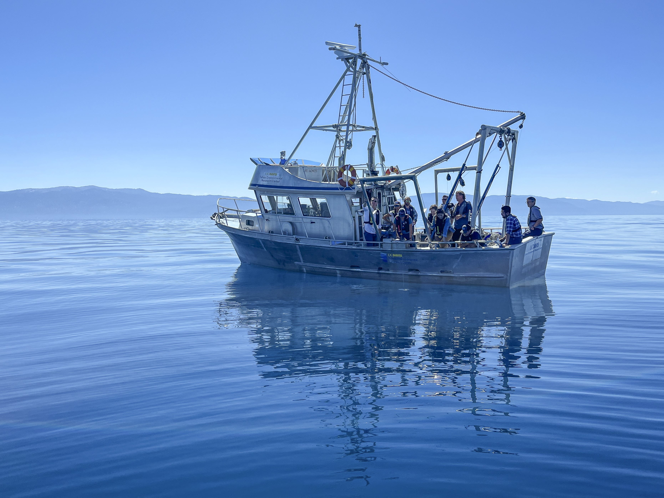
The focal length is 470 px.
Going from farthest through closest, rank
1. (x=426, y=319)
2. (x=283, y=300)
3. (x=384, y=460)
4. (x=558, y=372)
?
1. (x=283, y=300)
2. (x=426, y=319)
3. (x=558, y=372)
4. (x=384, y=460)

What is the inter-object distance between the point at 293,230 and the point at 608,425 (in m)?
14.6

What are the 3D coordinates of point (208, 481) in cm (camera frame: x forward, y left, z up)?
(450, 117, -221)

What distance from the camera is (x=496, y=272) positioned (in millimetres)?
14938

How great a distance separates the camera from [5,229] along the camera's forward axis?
7562 cm

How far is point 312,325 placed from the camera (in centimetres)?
1102

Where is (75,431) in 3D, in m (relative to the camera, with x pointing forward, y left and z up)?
(5.67, 3.07, -2.18)

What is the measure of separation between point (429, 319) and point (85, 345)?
24.8ft

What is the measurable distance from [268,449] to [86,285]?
1552 cm

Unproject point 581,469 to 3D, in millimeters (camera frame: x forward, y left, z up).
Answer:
(4496, -2368, -2093)

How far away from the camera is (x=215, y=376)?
7496 millimetres

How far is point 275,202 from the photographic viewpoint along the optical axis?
19297 millimetres

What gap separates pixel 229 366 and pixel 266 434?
2759mm

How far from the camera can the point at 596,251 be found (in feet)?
98.0

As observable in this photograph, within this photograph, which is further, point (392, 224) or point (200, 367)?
point (392, 224)

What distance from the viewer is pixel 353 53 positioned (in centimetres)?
1839

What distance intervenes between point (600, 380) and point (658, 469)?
2.62 m

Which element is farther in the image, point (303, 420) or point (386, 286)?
point (386, 286)

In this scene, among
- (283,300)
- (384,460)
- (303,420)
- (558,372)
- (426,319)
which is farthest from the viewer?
(283,300)

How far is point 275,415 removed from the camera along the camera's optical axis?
5.96 metres

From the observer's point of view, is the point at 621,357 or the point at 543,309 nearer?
the point at 621,357

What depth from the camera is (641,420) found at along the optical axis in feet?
18.0

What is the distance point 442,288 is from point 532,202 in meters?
3.83
